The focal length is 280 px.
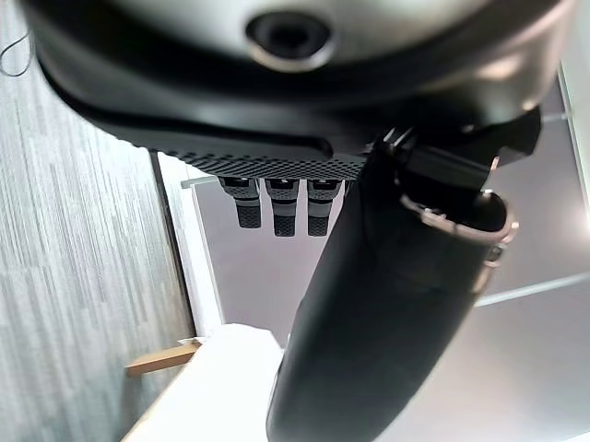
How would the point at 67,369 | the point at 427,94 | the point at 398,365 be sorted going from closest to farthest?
the point at 427,94 → the point at 398,365 → the point at 67,369

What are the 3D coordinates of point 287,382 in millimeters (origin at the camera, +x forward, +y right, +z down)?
(85, -6, 46)

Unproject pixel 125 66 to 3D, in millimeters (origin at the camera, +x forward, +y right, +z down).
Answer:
(47, -31, -28)

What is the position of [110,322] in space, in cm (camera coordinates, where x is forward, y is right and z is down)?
(112.2, -79.5, 36.5)

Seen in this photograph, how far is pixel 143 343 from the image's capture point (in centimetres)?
129.7

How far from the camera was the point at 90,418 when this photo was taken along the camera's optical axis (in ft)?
3.055

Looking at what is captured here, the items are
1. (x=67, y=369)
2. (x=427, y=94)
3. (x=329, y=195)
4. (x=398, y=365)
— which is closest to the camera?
(x=427, y=94)

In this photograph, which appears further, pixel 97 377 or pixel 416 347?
pixel 97 377

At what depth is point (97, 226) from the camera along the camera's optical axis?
3.863 ft

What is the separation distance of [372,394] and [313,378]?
0.016 metres

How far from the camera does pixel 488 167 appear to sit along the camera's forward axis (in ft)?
0.198

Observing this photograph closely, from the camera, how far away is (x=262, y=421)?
614 mm

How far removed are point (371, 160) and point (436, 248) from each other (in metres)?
0.025

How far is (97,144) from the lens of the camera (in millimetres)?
1295

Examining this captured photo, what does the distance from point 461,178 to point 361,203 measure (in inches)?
0.87

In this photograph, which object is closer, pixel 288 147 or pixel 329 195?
pixel 288 147

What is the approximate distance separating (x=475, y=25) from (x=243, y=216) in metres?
0.159

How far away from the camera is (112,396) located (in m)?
1.042

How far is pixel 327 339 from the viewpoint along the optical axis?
7.3cm

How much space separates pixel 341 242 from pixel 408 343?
0.098ft

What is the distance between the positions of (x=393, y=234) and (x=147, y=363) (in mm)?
1394

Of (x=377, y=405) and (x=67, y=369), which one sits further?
(x=67, y=369)

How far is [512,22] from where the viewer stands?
0.128 feet
